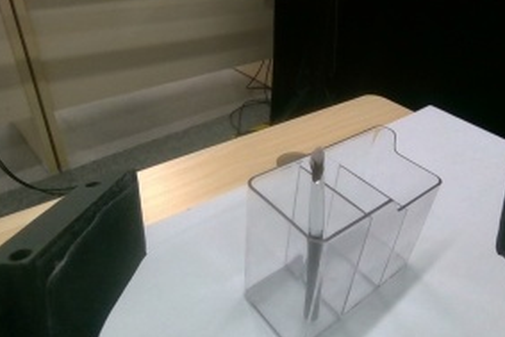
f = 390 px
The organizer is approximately 0.149 metres in width.
